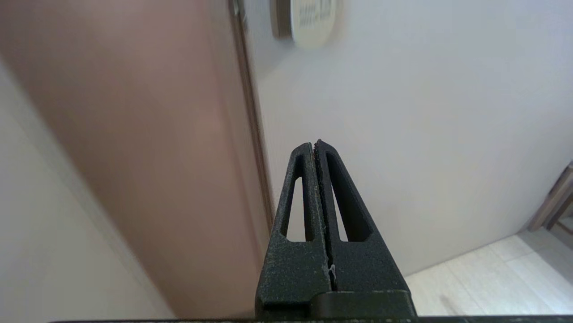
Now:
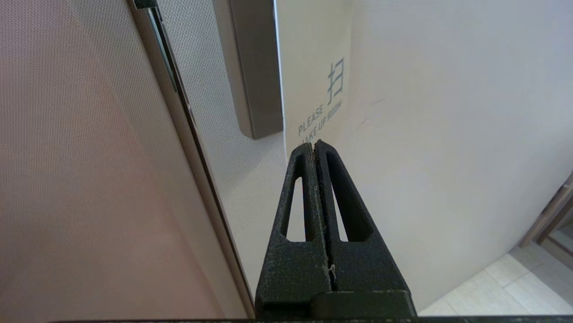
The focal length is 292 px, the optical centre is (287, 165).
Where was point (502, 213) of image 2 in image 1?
[501, 180]
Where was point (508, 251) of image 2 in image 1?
[515, 232]
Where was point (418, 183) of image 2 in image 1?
[410, 120]
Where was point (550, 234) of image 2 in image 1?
[560, 220]
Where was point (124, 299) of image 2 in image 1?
[181, 175]
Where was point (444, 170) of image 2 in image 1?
[435, 114]
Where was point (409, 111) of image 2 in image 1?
[400, 52]
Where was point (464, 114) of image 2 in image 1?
[450, 64]
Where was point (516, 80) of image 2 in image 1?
[499, 41]
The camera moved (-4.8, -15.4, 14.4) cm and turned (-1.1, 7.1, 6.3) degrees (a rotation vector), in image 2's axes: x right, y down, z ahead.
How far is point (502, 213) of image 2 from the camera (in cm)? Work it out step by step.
Same point in image 1: (501, 180)
Lens distortion: small
Without the rotation = (501, 180) rotated by (1.1, -7.1, -6.3) degrees = (450, 154)
Parallax in y = 154 - 213 = -59 px
Pixels from centre = 154 - 165 = -11 px
Depth = (focal length × move down - pixels from centre × move ahead) / parallax = (292 × (-15.4) - (-11) × 14.4) / (-59) = (-4496.8 - (-158.4)) / (-59) = -4338.4 / (-59) = 73.5 cm
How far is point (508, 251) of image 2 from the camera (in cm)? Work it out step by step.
Same point in image 1: (515, 232)
Lens distortion: small
Without the rotation = (515, 232) rotated by (1.1, -7.1, -6.3) degrees = (466, 200)
Parallax in y = 200 - 251 = -51 px
Pixels from centre = 200 - 165 = 35 px
Depth = (focal length × move down - pixels from centre × move ahead) / parallax = (292 × (-15.4) - 35 × 14.4) / (-51) = (-4496.8 - 504) / (-51) = -5000.8 / (-51) = 98.1 cm
